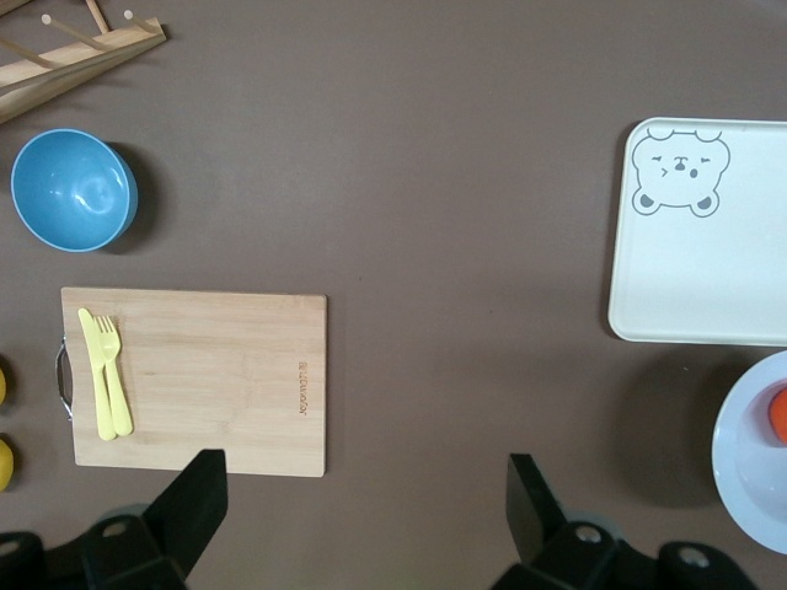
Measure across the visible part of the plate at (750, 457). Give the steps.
Real span: about 20.7 cm
Edge pixels: (749, 370), (749, 535)
Apparent span = 535 - 370 = 165 px
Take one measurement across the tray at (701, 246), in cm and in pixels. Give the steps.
Real span: about 26.8 cm
Edge pixels: (697, 341), (704, 119)
Apparent span = sqrt((704 - 697)^2 + (341 - 119)^2) = 222 px
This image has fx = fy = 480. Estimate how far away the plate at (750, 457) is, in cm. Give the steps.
Depth = focal length * real span / apparent span = 480 * 20.7 / 165 = 60.2 cm
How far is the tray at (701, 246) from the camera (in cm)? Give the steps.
Depth = focal length * real span / apparent span = 480 * 26.8 / 222 = 57.9 cm
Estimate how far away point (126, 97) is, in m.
0.561
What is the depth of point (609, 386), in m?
0.607
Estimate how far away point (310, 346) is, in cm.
59.1
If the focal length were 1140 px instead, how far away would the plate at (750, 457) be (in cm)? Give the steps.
Depth = focal length * real span / apparent span = 1140 * 20.7 / 165 = 143.0 cm
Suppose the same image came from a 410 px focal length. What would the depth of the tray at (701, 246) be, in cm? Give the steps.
Depth = focal length * real span / apparent span = 410 * 26.8 / 222 = 49.5 cm
